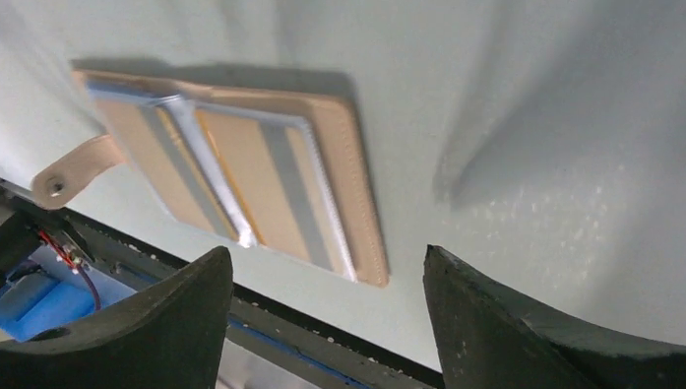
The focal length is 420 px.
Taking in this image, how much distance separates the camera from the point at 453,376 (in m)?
0.11

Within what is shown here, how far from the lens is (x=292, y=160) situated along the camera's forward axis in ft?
0.54

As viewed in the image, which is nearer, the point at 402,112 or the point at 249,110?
the point at 402,112

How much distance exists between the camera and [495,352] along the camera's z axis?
3.31 inches

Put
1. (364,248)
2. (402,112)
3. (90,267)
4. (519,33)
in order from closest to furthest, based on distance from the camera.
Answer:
(519,33) → (402,112) → (364,248) → (90,267)

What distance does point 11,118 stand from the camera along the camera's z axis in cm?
29.9

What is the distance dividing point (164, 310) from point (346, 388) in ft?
0.98

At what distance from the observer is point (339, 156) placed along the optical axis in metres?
0.15

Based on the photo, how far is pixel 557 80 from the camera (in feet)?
0.34

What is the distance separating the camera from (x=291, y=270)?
9.85 inches

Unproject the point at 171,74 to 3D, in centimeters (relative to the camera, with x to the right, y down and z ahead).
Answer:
(-7.1, -4.9, 17.2)

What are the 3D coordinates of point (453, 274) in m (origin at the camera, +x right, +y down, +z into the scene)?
(0.030, 0.022, 0.115)

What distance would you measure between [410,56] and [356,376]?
0.886ft

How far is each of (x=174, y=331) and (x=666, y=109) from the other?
0.12 m

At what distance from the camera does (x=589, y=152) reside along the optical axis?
0.11 m

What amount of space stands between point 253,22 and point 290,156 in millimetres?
50

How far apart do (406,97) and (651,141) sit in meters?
0.06

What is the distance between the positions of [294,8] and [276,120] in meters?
0.04

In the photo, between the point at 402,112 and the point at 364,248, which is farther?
the point at 364,248

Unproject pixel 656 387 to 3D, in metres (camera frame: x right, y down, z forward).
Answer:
(0.035, 0.022, 0.048)

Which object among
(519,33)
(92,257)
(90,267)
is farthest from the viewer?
(90,267)

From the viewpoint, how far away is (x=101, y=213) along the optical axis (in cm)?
35.3
